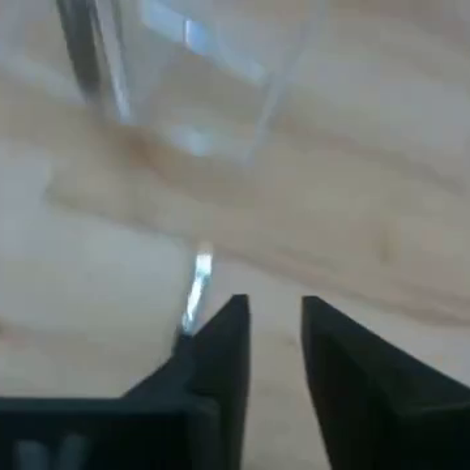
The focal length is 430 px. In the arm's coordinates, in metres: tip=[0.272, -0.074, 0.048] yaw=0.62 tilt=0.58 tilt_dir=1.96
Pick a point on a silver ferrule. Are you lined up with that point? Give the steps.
Silver ferrule: pixel (196, 290)
Spot straight below the gripper: (235, 314)
Gap right in the image: about -0.016 m
Gap up in the image: about 0.010 m
Image right, in the arm's axes = (cos(yaw), sin(yaw)) = (cos(0.62), sin(0.62)) = (0.814, 0.581)
Image up, in the arm's axes = (-sin(yaw), cos(yaw)) = (-0.581, 0.814)
Move = gap right * image right + gap up * image up = -0.016 * (0.814, 0.581) + 0.010 * (-0.581, 0.814) = (-0.019, -0.001) m
Goal = tip + move = (0.272, -0.074) + (-0.019, -0.001) = (0.253, -0.075) m
Distance to move = sqrt((-0.019)^2 + (-0.001)^2) = 0.019 m
Lined up (within 0.02 m)? 0.019 < 0.02, so yes
